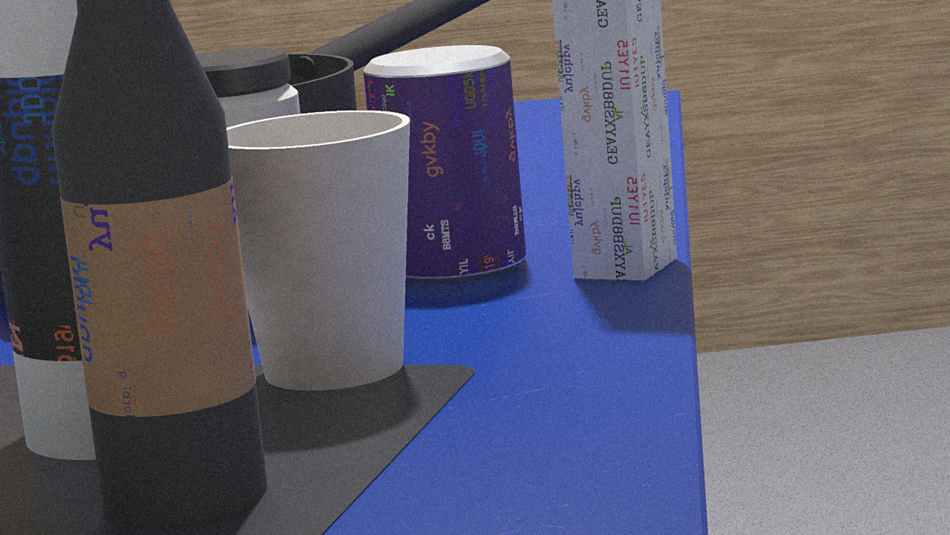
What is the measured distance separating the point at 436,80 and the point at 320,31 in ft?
8.150

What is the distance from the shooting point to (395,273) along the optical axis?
869 mm

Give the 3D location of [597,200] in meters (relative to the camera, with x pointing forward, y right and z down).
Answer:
(1.000, 0.060, -0.032)

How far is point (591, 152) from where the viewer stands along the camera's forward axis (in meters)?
0.995

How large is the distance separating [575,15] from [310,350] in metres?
0.228

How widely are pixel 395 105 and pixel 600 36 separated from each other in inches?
4.25

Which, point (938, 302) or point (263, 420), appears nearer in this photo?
point (263, 420)

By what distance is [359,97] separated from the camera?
11.440 ft

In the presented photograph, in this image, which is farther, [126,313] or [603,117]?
[603,117]

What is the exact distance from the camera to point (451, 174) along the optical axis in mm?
1013

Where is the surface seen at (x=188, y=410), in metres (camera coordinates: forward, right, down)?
(0.713, -0.099, 0.049)

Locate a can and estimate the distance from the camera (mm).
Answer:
[456,159], 1012 mm

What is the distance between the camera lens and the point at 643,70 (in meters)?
0.990

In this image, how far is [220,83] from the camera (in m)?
0.962

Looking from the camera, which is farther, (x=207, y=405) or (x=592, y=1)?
(x=592, y=1)

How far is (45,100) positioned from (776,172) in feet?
9.503

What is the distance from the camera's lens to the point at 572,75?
0.990 meters

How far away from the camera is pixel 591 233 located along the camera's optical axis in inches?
39.61
